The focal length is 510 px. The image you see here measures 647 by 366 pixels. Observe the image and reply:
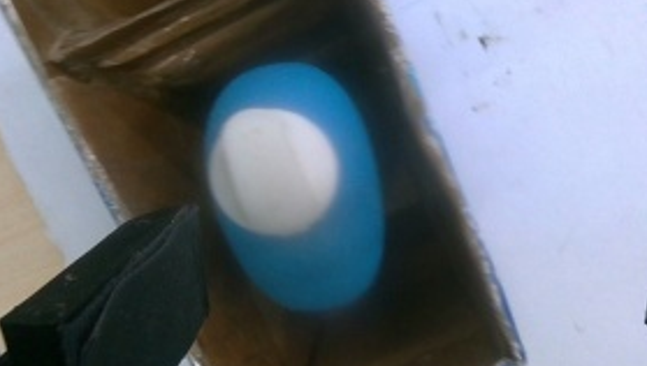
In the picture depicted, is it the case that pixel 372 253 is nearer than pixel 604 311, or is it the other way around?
pixel 372 253

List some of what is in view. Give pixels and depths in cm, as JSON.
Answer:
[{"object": "bottle", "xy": [297, 191], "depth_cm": 12.9}]

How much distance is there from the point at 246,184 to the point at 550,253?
255 mm

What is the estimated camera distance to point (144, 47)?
0.197 meters

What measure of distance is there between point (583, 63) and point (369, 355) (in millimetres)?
225

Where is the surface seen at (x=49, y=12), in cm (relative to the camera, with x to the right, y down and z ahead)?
(-9.2, -5.8, 18.2)

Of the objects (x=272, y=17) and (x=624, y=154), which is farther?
(x=624, y=154)

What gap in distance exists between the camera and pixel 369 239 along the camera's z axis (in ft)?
0.534

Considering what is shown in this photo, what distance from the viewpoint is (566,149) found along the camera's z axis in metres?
0.310

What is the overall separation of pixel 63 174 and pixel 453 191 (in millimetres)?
285

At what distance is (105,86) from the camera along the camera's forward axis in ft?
0.629

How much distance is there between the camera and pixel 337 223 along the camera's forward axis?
0.141m

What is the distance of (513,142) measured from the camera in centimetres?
31.2

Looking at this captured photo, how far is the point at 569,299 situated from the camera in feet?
1.036

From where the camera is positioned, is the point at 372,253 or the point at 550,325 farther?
the point at 550,325

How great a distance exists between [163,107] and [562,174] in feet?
0.787

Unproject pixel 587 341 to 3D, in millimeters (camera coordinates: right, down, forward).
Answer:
(176, 106, 316)

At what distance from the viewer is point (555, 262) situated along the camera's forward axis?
0.315 m
